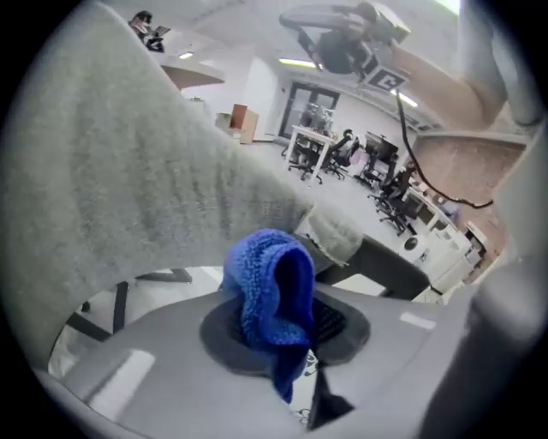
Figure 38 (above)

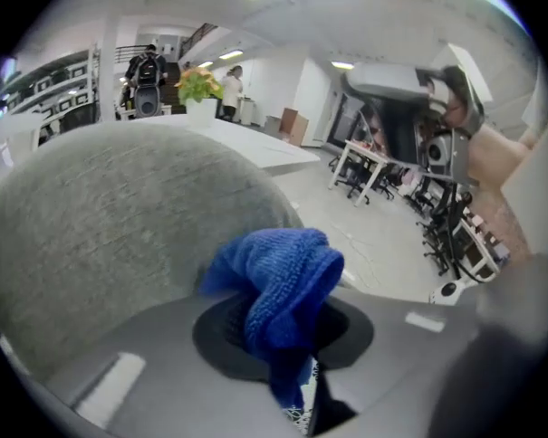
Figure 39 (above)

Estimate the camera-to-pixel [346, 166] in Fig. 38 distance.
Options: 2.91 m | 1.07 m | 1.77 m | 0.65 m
2.91 m
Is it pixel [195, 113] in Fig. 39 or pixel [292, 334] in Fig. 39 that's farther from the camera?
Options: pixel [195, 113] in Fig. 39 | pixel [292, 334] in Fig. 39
pixel [195, 113] in Fig. 39
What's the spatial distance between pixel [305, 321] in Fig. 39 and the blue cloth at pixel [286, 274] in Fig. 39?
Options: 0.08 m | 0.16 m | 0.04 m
0.04 m
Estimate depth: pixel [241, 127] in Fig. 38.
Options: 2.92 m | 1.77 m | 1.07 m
2.92 m
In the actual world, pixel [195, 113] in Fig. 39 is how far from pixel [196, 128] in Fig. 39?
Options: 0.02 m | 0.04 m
0.04 m
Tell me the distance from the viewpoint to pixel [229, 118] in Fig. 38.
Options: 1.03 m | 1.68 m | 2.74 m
2.74 m
